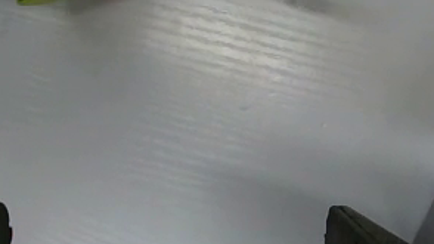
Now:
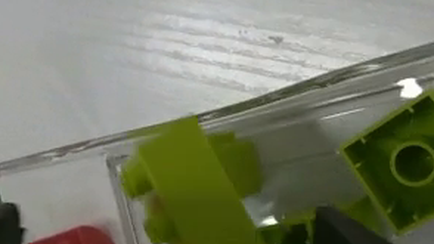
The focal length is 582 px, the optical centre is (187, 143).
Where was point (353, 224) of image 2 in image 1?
on the gripper
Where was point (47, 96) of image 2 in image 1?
out of view
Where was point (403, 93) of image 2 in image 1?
out of view
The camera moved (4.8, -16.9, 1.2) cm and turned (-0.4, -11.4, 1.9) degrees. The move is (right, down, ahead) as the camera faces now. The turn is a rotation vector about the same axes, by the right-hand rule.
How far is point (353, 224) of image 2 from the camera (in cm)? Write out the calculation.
Match in image 1: it moves with the camera, so can't triangulate
Depth by eye ≈ 12.7 cm
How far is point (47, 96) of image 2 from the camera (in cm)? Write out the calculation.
Match in image 1: out of view, so can't triangulate
Depth by eye ≈ 25.8 cm
